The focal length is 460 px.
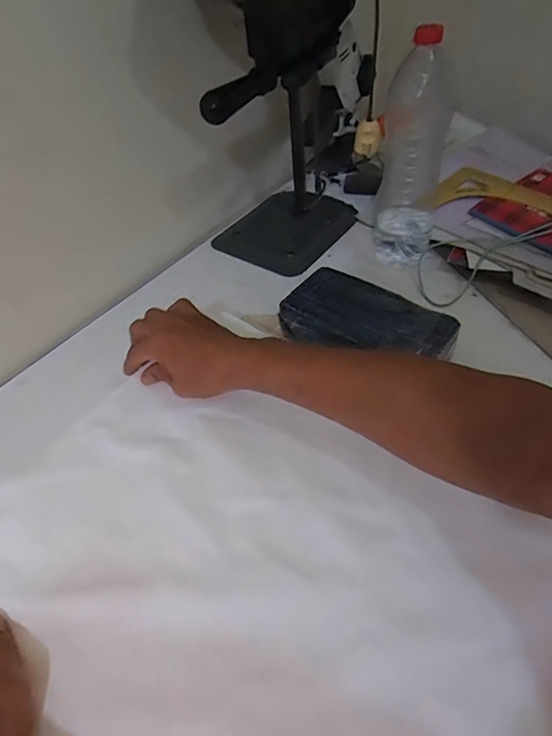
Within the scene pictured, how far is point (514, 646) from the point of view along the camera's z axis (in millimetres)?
322

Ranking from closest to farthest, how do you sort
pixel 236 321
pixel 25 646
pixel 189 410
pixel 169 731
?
pixel 169 731, pixel 25 646, pixel 189 410, pixel 236 321

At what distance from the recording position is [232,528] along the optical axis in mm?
389

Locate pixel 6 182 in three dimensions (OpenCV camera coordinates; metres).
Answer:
(-0.316, -0.217, 0.544)

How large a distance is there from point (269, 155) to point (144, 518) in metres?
0.729

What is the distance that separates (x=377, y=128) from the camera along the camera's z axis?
2.154 ft

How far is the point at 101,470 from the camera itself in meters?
0.433

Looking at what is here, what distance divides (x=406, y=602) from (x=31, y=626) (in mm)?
285

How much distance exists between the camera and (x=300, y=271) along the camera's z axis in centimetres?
76.0

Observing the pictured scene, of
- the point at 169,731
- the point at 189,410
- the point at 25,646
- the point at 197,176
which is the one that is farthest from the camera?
the point at 197,176

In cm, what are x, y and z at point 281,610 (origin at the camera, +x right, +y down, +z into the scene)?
(0.4, 17.8, 34.1)

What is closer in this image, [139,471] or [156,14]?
[139,471]

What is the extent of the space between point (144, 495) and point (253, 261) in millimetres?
487

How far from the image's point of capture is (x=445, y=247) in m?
0.725

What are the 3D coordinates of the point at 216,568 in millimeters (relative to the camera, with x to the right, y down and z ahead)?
(-47, 158, 367)

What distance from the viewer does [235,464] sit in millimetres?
434

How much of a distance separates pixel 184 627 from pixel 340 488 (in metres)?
0.164

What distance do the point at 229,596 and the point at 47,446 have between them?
0.238m

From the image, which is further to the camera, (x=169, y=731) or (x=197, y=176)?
(x=197, y=176)

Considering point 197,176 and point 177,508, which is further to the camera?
point 197,176

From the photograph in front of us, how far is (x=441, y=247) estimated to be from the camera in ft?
2.393

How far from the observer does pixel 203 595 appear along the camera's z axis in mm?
354

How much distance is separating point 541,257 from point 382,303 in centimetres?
25.7
